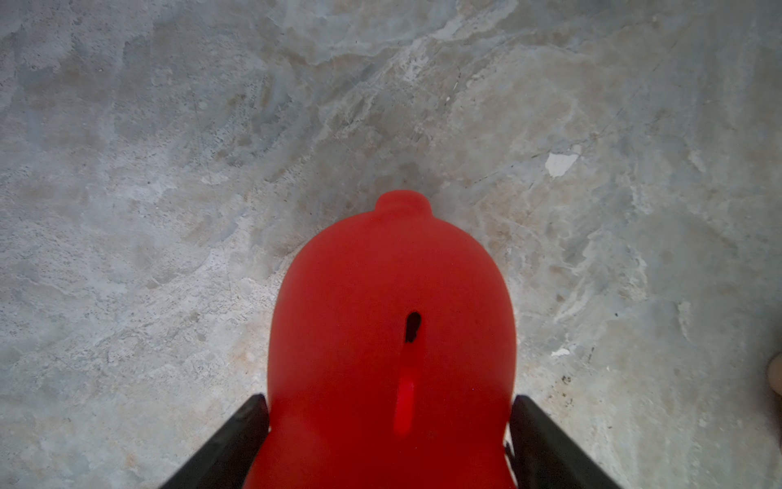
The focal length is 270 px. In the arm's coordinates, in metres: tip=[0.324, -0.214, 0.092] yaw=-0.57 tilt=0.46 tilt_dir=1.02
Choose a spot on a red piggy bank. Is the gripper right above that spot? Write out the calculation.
Red piggy bank: at (393, 305)
Spot straight below the gripper: (385, 404)
Gap right in the picture ≈ 0.003 m
Gap up in the picture ≈ 0.033 m
Picture right, in the arm's axes = (cos(yaw), sin(yaw)) = (cos(-0.57), sin(-0.57)) = (0.842, -0.540)
Picture up, in the arm's axes = (-sin(yaw), cos(yaw)) = (0.540, 0.842)
Move = gap right × picture right + gap up × picture up = 0.003 × (0.842, -0.540) + 0.033 × (0.540, 0.842) = (0.020, 0.026) m
Goal = tip + move = (0.324, -0.214) + (0.020, 0.026) = (0.344, -0.188) m
Length of the move = √(0.020² + 0.026²) = 0.033 m
Lined up (within 0.02 m)? 0.033 ≥ 0.02, so no
